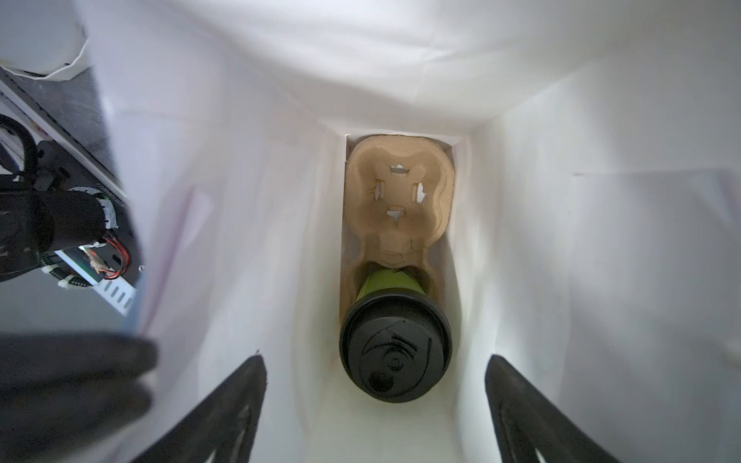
Q: If objects were handed over in order from the top of the image to the bottom, which of the carrier near x=398, y=188 or the coffee near x=394, y=352 would be handed over last?
A: the coffee
Q: Suppose the image is a map with north at the bottom. Is the coffee near x=394, y=352 north of the carrier near x=398, y=188?
A: yes
